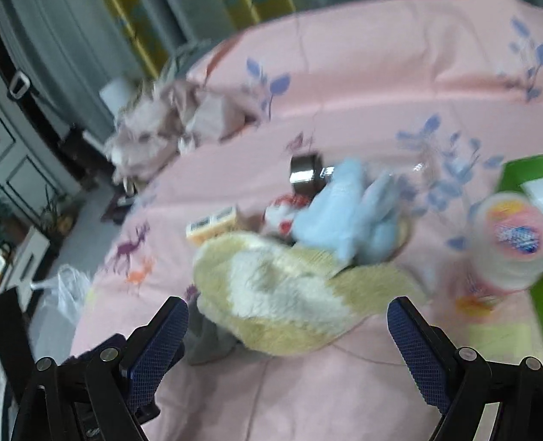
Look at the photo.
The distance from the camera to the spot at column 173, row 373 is 0.25 meters.
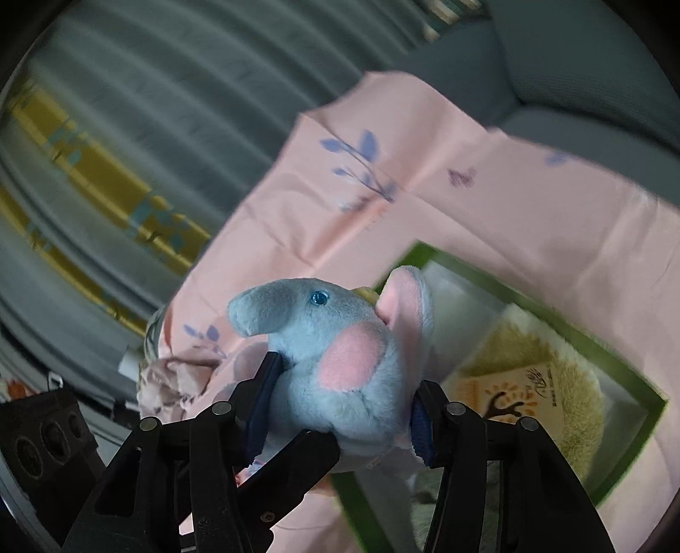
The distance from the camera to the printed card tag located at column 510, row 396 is 0.13 meters.
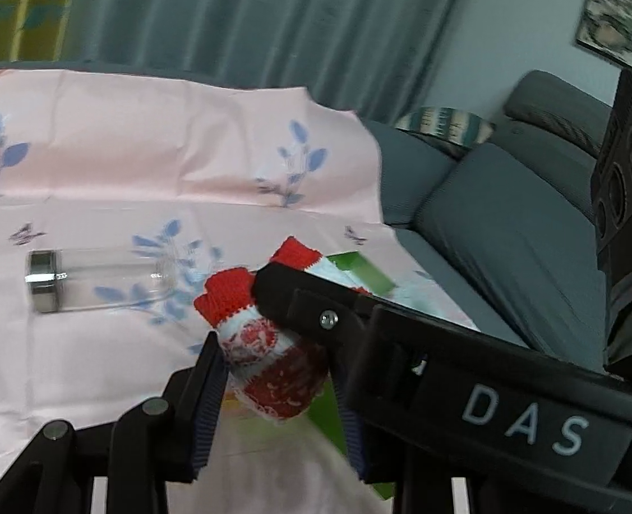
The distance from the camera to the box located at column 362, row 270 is 0.50 meters.
